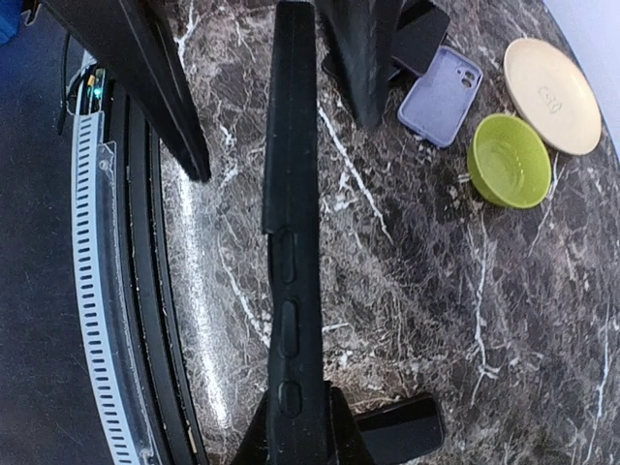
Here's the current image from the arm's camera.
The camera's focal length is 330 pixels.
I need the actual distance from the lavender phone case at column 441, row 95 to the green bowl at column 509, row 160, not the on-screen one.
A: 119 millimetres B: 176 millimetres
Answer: A
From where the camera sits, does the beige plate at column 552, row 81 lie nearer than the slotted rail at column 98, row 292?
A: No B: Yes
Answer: A
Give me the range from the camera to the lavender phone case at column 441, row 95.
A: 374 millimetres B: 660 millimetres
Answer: A
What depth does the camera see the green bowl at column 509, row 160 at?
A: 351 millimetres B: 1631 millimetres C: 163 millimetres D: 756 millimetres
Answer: A
